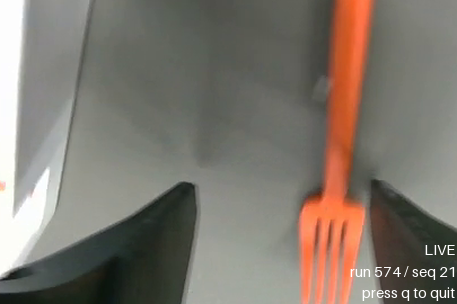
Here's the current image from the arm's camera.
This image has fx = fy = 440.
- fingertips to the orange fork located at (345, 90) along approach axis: 1 cm
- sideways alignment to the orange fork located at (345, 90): right 2 cm
